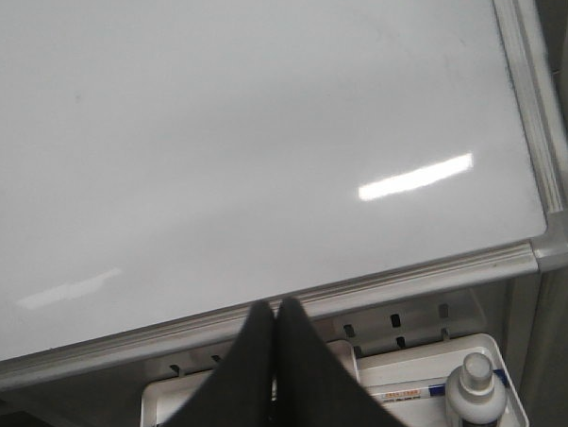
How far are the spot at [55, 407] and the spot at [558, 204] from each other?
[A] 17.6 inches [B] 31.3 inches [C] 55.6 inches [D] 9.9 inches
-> A
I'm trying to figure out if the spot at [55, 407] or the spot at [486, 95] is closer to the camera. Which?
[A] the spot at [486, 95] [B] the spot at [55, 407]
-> A
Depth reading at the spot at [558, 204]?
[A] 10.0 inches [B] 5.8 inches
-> A
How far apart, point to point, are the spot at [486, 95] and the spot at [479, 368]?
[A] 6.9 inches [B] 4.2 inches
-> A
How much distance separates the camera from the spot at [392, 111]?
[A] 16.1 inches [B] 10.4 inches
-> B
